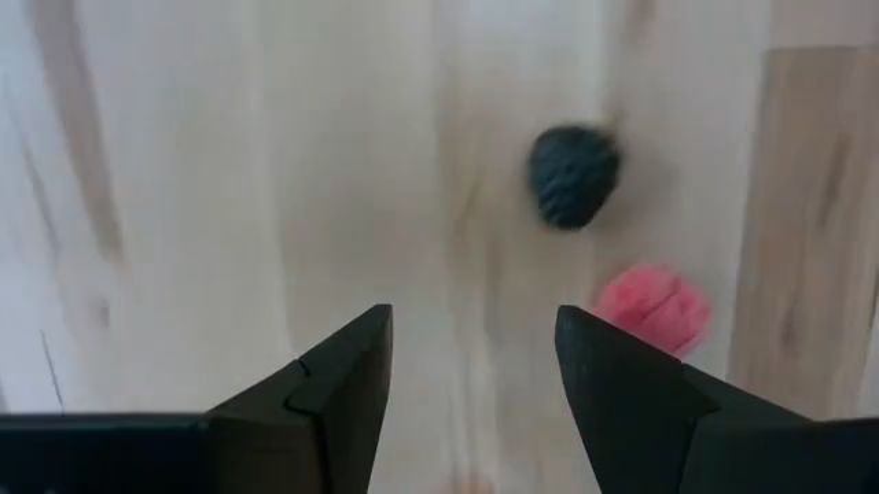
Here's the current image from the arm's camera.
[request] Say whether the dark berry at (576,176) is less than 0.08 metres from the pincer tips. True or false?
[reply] True
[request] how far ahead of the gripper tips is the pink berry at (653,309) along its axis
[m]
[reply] 0.011
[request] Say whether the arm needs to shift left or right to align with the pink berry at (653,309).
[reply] right
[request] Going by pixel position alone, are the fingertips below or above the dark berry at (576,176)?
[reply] Below
